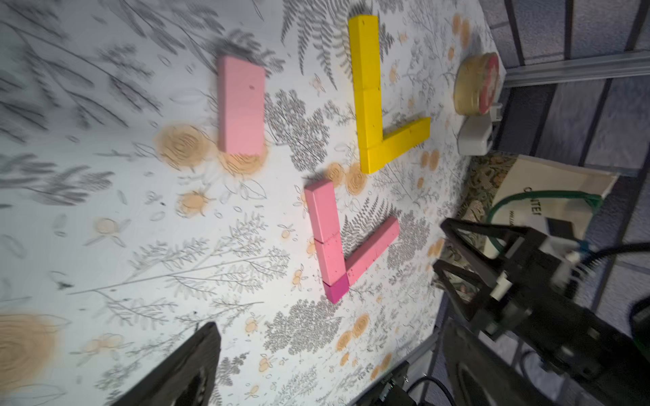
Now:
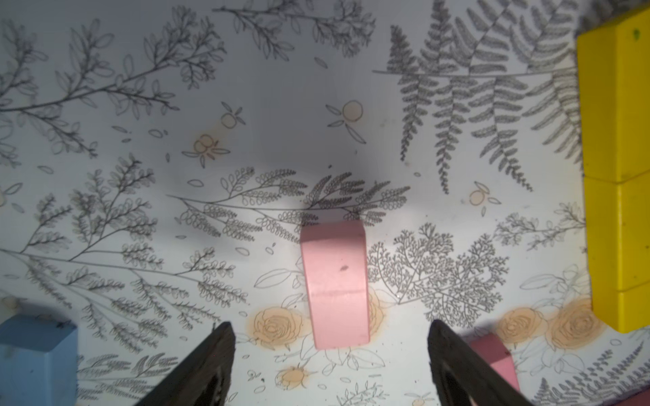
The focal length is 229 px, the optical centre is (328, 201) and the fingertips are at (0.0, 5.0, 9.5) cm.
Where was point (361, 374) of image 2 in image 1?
[249, 204]
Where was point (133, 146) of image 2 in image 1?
out of view
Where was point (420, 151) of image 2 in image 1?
[290, 41]
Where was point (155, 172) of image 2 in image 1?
out of view
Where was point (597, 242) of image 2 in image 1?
[359, 124]
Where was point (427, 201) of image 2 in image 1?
[293, 75]
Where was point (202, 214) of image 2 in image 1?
[131, 9]
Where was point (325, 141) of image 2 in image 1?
[241, 6]
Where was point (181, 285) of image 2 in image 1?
[86, 73]
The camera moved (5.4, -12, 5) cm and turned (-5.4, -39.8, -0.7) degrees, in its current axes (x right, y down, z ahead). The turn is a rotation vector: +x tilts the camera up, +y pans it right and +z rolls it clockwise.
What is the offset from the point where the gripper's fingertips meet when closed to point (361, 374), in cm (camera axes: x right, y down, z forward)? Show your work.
Match in image 1: (249, 204)
Lens distortion: small
Corrected for the turn = (249, 204) rotated by (5.4, 39.8, 0.7) degrees = (415, 181)
Shift in y = 181 - 374 = -193 px
Pixels from centre = 181 - 201 = -20 px
Depth = (focal length * move down - pixels from centre * move ahead) / shift = (229 * (-12) - (-20) * 5) / (-193) = (-2748 - (-100)) / (-193) = -2648 / (-193) = 13.7 cm
Right of the camera: about 2.0 cm
Down from the camera: about 9.7 cm
Offset = (right, down, depth) - fingertips = (2.0, 9.7, 13.7) - (0.0, 5.0, 9.5) = (2.0, 4.7, 4.2) cm
Between the fingers? no
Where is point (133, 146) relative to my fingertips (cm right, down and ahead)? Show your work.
Match in image 1: out of view, so can't triangulate
Estimated depth: about 9.6 cm
Right of the camera = (x - centre x) * depth / focal length = (133 - 328) * 9.6 / 229 = -8.2 cm
Down from the camera = (y - centre y) * depth / focal length = (146 - 201) * 9.6 / 229 = -2.3 cm
Offset = (right, down, depth) - fingertips = (-8.2, -2.3, 9.6) - (0.0, 5.0, 9.5) = (-8.2, -7.3, 0.1) cm
Between the fingers? no
